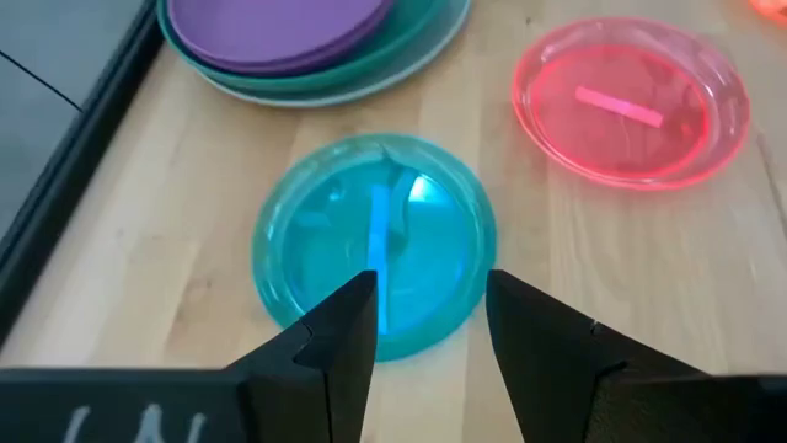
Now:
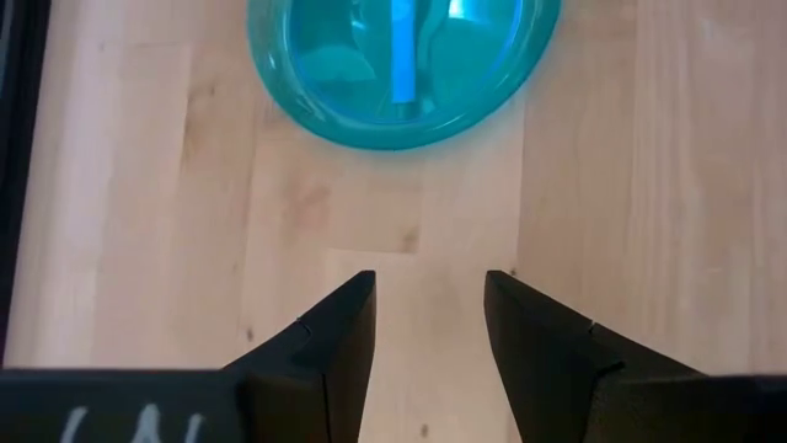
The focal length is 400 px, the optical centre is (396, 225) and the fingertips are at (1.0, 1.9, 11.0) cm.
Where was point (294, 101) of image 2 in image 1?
[280, 307]
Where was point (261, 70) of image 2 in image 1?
[256, 277]
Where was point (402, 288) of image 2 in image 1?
out of view
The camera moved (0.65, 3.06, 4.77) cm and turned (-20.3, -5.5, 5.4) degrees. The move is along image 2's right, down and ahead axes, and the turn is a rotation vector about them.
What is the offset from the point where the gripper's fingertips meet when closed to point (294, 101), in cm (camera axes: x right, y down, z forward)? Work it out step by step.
Match in image 1: (280, 307)
Lens distortion: small
Corrected for the turn = (280, 307) rotated by (20.3, 5.5, -5.4) degrees = (323, 172)
Parallax in y = 172 - 101 = 71 px
Pixels from centre = 172 - 225 = -53 px
Depth = (focal length * move down - pixels from centre * move ahead) / parallax = (400 * 3.06 - (-53) * 4.77) / 71 = (1224 - (-252.81)) / 71 = 1476.81 / 71 = 20.8 cm
Right of the camera = (x - centre x) * depth / focal length = (294 - 396) * 20.8 / 400 = -5.3 cm
Down from the camera = (y - centre y) * depth / focal length = (101 - 225) * 20.8 / 400 = -6.4 cm
From the fingertips = (right, down, depth) - fingertips = (-5.3, -6.4, 20.8) - (1.0, 1.9, 11.0) = (-6.3, -8.3, 9.8) cm
Between the fingers? no
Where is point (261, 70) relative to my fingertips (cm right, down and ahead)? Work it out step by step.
Match in image 1: (256, 277)
Lens distortion: small
Corrected for the turn = (256, 277) rotated by (20.3, 5.5, -5.4) degrees = (295, 145)
Parallax in y = 145 - 70 = 75 px
Pixels from centre = 145 - 225 = -80 px
Depth = (focal length * move down - pixels from centre * move ahead) / parallax = (400 * 3.06 - (-80) * 4.77) / 75 = (1224 - (-381.6)) / 75 = 1605.6 / 75 = 21.4 cm
Right of the camera = (x - centre x) * depth / focal length = (261 - 396) * 21.4 / 400 = -7.2 cm
Down from the camera = (y - centre y) * depth / focal length = (70 - 225) * 21.4 / 400 = -8.3 cm
From the fingertips = (right, down, depth) - fingertips = (-7.2, -8.3, 21.4) - (1.0, 1.9, 11.0) = (-8.2, -10.2, 10.4) cm
Between the fingers? no
